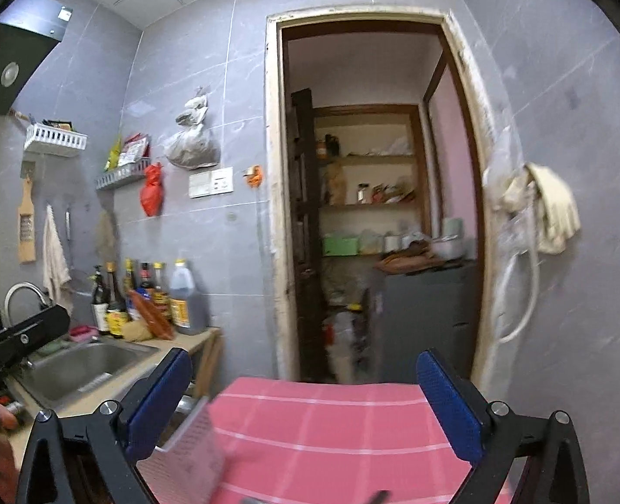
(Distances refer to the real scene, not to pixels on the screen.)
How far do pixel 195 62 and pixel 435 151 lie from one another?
5.236 feet

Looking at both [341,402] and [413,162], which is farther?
[413,162]

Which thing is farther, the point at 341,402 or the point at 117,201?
the point at 117,201

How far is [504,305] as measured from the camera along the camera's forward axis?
0.671m

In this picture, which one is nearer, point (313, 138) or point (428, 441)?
point (428, 441)

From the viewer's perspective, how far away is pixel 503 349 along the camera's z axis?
68.3 cm

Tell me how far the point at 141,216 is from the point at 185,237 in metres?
0.248

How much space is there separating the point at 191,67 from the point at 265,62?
1.106 feet

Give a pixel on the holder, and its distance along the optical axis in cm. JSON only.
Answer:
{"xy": [187, 464], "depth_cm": 19.1}

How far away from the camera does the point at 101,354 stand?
26.14 inches

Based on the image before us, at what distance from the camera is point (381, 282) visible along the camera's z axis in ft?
4.006

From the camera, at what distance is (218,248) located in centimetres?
85.2

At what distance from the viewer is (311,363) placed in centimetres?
158.3

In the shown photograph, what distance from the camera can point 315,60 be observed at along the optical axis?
1.647 meters

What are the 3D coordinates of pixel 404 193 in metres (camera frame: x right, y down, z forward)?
(0.732, -0.464, 1.965)

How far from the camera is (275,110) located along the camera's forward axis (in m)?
0.796

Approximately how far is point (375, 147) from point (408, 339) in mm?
1537

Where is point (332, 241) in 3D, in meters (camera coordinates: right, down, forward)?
(0.163, -0.079, 1.939)
